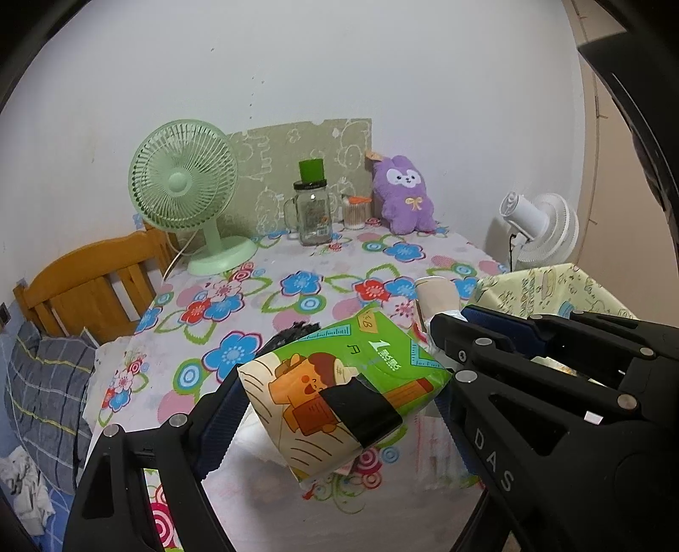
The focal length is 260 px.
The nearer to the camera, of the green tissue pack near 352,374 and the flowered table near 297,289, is the green tissue pack.
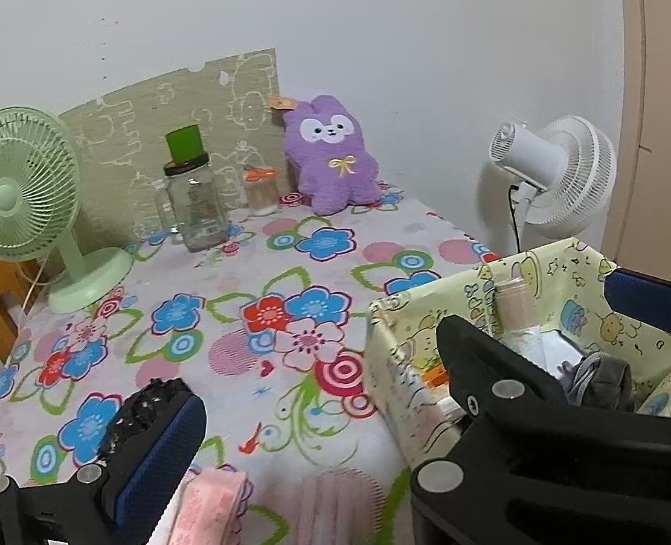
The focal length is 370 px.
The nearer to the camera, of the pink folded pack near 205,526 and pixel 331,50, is the pink folded pack near 205,526.
